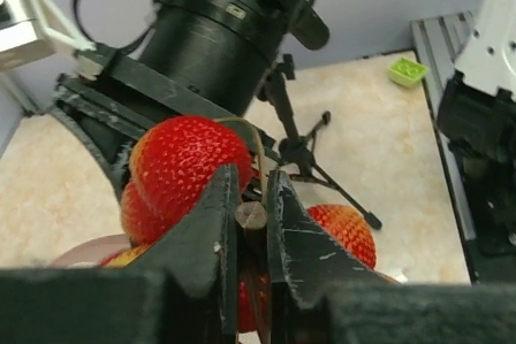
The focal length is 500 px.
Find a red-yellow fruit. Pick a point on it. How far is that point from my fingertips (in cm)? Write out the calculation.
Where the fingertips would meet: pixel (252, 183), depth ≈ 14.9 cm
Red-yellow fruit: pixel (177, 155), depth ≈ 14.9 cm
Ahead = object depth - fingertip depth = 14.9 - 14.9 = 0.0 cm
Right of the fingertips ≈ -2.2 cm
Down from the fingertips ≈ -0.8 cm
Straight-line distance = √(ahead² + right² + down²) = √(0.0² + (-2.2)² + (-0.8)²) = 2.3 cm
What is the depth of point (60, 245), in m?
0.679
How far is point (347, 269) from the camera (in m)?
0.079
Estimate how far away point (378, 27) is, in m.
0.802
